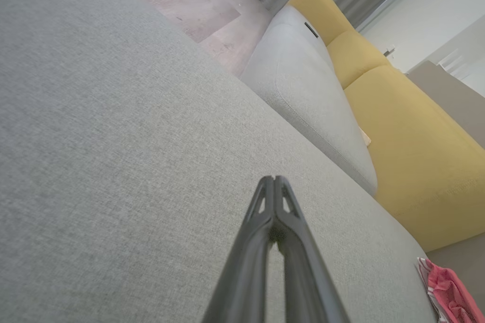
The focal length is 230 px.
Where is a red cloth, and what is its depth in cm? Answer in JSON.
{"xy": [454, 298], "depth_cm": 41.1}
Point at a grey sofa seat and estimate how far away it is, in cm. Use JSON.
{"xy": [128, 141], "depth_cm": 17.3}
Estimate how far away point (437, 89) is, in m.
1.416
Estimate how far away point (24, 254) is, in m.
0.106
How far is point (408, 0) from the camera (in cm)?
248.7
